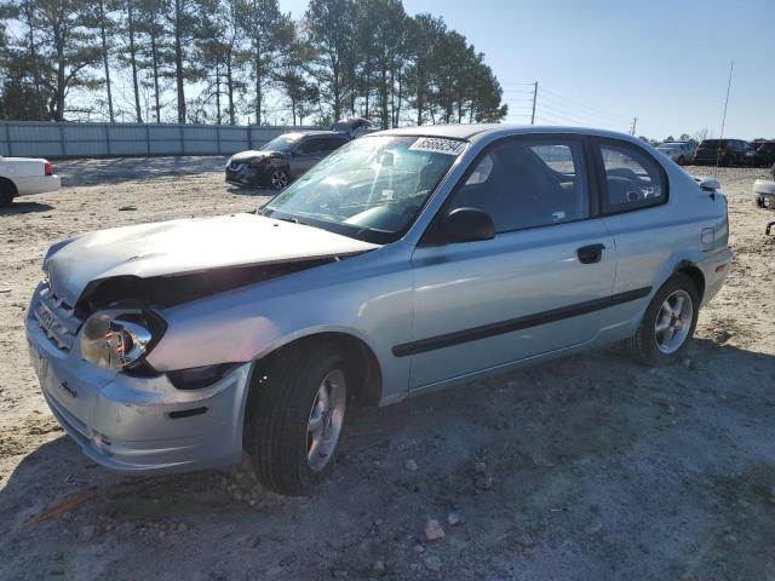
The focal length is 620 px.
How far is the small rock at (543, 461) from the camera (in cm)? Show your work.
Endpoints: (532, 459), (552, 462)
Real size ≈ 10.9 cm
Size in the image = √((552 − 532)² + (462 − 459)²) = 20 px
Distance from the camera = focal length × real size ÷ size in the image = 620 × 10.9 ÷ 20 = 337.9 cm
